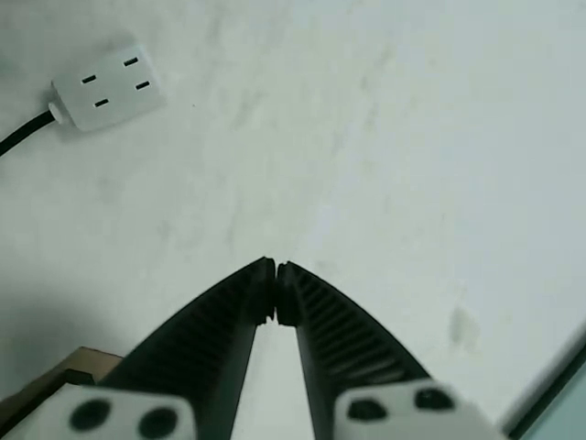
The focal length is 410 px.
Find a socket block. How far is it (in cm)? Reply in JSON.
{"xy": [108, 87], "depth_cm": 20.2}
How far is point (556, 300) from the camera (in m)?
0.296
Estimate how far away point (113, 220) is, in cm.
22.9
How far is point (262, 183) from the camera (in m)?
0.243
